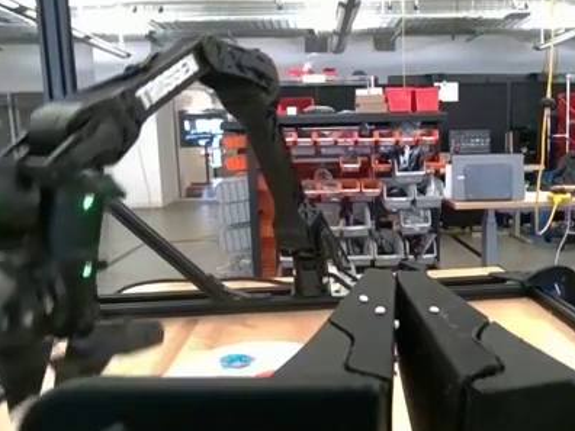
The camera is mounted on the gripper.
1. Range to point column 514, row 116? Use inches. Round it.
~138 inches
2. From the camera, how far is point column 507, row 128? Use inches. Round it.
~138 inches
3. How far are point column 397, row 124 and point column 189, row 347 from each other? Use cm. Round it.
~185 centimetres
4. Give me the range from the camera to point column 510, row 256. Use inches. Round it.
~130 inches
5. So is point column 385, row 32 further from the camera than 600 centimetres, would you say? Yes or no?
no
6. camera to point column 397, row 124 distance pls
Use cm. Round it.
~226 centimetres
